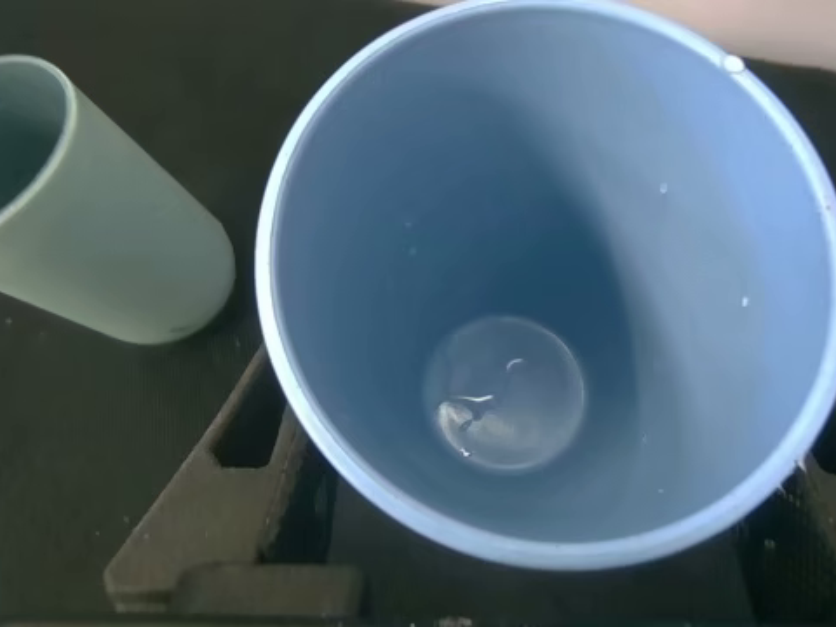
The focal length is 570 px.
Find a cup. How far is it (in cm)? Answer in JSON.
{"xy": [65, 223], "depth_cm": 17.4}
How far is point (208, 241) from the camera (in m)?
0.239
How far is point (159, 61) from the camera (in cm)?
31.6
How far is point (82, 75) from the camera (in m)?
0.322
